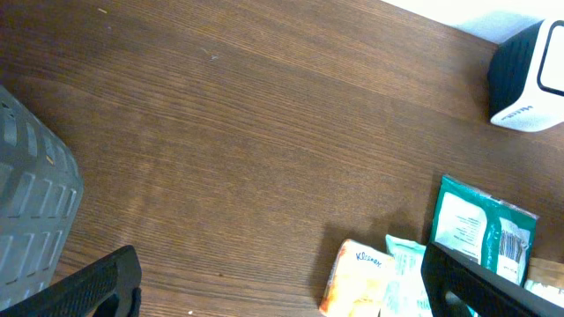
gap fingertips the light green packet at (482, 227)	34.9 centimeters
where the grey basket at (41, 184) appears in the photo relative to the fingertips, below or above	Above
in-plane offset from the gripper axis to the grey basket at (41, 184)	Left: 15.6 centimeters, then down: 2.4 centimeters
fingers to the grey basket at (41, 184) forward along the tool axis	8.7 centimeters
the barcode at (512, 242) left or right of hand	Right
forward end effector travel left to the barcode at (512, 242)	19.3 centimeters
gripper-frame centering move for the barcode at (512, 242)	Right: 27.8 centimeters, then down: 16.9 centimeters
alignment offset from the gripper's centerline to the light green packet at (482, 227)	Right: 24.1 centimeters, then down: 15.2 centimeters
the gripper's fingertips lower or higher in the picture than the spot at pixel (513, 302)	Higher
